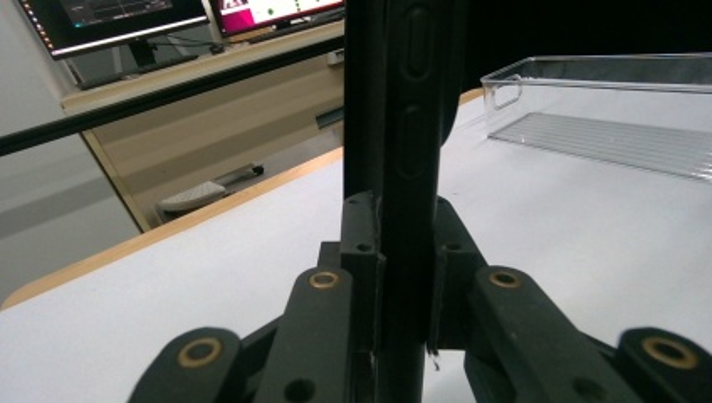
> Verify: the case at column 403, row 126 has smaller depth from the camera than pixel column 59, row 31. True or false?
True.
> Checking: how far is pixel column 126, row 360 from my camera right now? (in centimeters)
25.5 centimeters.
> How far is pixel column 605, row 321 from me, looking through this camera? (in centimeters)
19.9 centimeters.
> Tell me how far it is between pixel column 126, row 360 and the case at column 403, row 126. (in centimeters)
28.2 centimeters.
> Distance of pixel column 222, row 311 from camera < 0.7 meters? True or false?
True.
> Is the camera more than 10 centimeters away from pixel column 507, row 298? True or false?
False.
